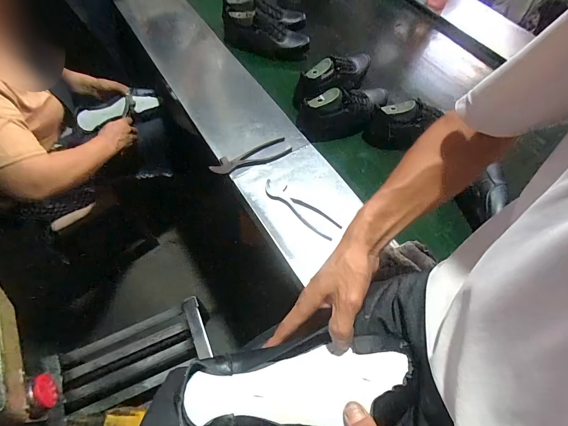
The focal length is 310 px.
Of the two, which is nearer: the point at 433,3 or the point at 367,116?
the point at 367,116

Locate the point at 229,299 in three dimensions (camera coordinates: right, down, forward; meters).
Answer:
(-0.237, 0.373, 1.349)

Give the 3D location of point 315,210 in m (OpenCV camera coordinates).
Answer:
(0.069, -0.005, 0.691)

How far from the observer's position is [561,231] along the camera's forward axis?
0.728 ft

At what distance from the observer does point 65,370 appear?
0.91 m

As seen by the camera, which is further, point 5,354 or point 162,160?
point 162,160

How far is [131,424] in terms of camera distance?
29.04 inches

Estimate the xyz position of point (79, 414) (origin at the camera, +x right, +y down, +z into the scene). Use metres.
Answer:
(-0.572, 0.564, 0.872)

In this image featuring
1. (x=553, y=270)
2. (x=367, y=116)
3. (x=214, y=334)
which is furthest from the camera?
(x=214, y=334)

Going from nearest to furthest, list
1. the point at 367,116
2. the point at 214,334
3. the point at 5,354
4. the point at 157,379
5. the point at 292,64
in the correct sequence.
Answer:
the point at 5,354 → the point at 367,116 → the point at 157,379 → the point at 292,64 → the point at 214,334

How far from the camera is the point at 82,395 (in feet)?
2.92

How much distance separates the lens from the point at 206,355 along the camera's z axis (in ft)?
3.11

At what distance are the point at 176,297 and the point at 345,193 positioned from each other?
90.1 centimetres

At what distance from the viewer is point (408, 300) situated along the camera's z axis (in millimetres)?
402

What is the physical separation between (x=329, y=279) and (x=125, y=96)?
2.959 ft

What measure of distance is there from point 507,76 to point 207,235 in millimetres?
1239

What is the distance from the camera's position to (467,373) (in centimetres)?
28.9

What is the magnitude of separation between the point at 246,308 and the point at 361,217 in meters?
1.09

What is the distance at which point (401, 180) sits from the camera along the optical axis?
0.38 metres

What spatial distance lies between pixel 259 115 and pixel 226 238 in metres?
0.70

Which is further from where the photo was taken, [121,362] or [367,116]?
[121,362]

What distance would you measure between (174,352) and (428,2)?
1522mm

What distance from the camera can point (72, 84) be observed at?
0.96 meters
